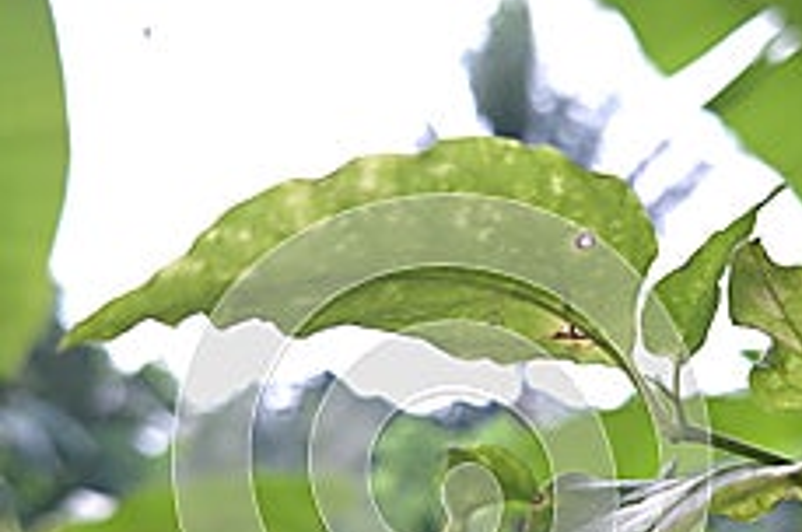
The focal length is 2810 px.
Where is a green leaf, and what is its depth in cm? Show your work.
Pixel: (422, 257)
Opposite edges: (71, 334), (653, 243)
Size in pixels = sqrt((653 - 71)**2 + (334 - 243)**2) = 589 px
Real size ~ 7.6 cm
Distance = focal length * real size / size in pixels = 2810 * 7.6 / 589 = 36.3 cm
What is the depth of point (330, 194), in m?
0.361
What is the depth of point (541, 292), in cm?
35.9
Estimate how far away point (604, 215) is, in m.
0.363
